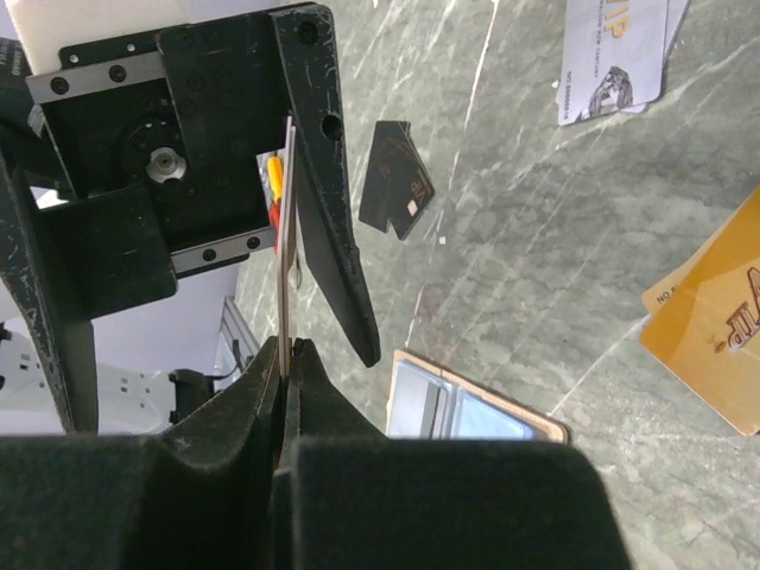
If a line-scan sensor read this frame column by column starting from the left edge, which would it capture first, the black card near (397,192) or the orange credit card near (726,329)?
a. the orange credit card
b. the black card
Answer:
b.
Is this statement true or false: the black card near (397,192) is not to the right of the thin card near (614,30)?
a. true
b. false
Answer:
a.
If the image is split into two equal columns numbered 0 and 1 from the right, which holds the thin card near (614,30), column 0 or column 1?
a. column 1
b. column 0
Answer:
b.
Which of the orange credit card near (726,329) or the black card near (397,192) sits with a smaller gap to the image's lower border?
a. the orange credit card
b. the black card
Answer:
a.
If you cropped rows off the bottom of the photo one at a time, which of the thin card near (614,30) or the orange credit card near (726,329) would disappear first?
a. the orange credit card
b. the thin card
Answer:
a.
